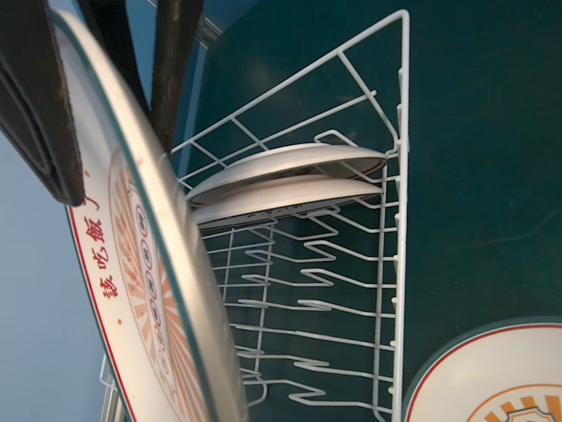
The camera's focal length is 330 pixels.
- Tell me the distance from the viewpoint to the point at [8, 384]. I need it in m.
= 0.405
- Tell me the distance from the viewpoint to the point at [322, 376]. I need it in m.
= 0.336
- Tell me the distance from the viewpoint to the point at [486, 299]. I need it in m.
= 0.278
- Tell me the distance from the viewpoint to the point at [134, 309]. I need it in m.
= 0.168
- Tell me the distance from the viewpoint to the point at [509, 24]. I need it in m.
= 0.345
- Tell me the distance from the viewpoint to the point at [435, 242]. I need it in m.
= 0.317
